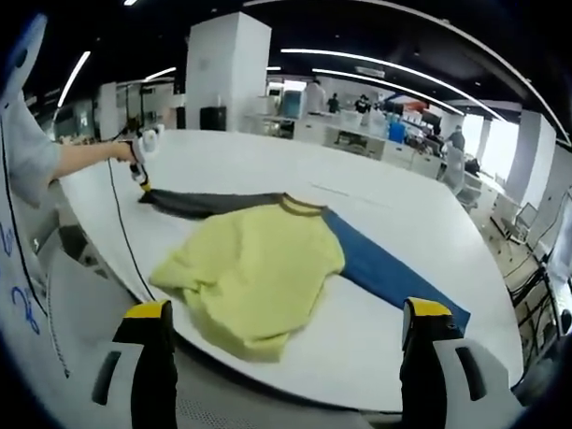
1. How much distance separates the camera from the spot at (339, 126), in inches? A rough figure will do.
From where the picture was taken, the spot at (339, 126) is about 89 in away.
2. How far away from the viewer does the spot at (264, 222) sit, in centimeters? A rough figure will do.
From the lens, the spot at (264, 222) is about 45 cm away.
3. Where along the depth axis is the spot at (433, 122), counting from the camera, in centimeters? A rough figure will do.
The distance from the camera to the spot at (433, 122) is 347 cm.
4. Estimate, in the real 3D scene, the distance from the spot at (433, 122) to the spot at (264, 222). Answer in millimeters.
The distance separating the spot at (433, 122) and the spot at (264, 222) is roughly 5262 mm.
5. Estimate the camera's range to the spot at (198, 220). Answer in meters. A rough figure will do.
The distance from the camera to the spot at (198, 220) is 0.44 m.
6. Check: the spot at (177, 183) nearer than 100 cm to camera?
Yes.
